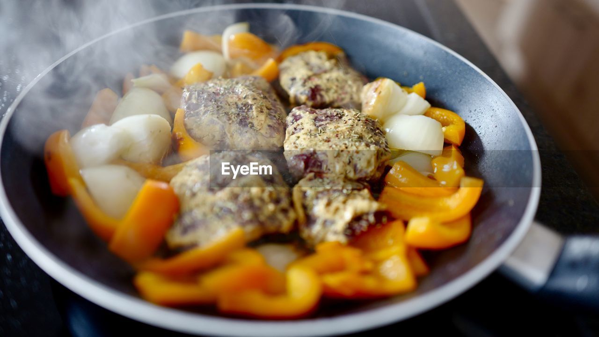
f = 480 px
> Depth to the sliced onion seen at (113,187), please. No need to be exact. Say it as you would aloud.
ten inches
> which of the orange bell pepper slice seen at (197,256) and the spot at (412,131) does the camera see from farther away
the spot at (412,131)
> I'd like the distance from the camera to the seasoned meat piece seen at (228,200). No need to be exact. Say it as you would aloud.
nine inches
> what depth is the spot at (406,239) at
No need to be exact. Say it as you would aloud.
ten inches
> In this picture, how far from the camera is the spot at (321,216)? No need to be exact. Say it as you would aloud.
ten inches
